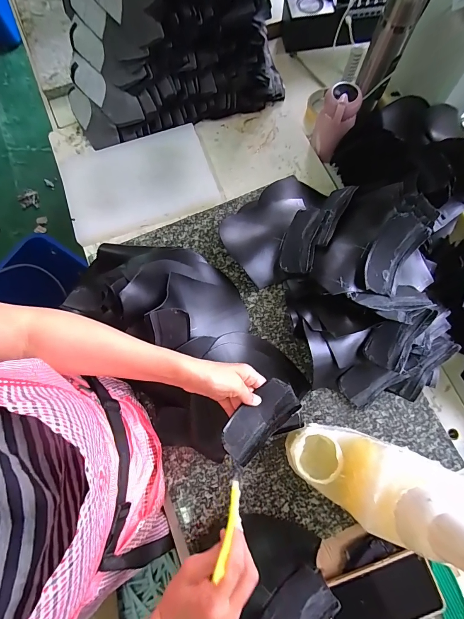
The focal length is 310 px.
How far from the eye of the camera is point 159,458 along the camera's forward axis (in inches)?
17.29

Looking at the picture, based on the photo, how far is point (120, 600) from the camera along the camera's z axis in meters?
0.899

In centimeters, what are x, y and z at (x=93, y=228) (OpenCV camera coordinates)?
(-27.6, -16.3, 61.6)

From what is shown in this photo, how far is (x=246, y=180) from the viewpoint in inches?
25.69

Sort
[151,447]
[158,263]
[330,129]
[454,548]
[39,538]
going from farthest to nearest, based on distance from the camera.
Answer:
1. [330,129]
2. [158,263]
3. [151,447]
4. [454,548]
5. [39,538]

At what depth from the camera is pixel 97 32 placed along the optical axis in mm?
602

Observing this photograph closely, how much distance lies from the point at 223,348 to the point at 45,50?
942mm

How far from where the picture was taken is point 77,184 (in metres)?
0.629

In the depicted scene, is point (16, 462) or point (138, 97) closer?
point (16, 462)

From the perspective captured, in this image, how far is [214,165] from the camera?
0.674 metres

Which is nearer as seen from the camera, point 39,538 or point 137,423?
point 39,538

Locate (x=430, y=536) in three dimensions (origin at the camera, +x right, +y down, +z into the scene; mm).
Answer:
(208, 238, 323)

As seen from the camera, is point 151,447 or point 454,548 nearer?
point 454,548

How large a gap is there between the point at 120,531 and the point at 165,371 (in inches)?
7.45

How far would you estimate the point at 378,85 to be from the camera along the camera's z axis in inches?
25.54

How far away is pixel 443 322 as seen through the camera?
539mm

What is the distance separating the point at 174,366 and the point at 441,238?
1.933 ft

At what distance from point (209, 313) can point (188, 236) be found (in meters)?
0.172

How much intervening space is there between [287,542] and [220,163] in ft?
2.331

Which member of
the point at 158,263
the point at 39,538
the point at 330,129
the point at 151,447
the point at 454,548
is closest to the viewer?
the point at 39,538

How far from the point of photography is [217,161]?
67.7 cm

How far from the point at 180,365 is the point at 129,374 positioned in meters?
0.068

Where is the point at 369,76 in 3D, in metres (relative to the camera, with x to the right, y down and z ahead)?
(0.285, -0.482, 0.636)
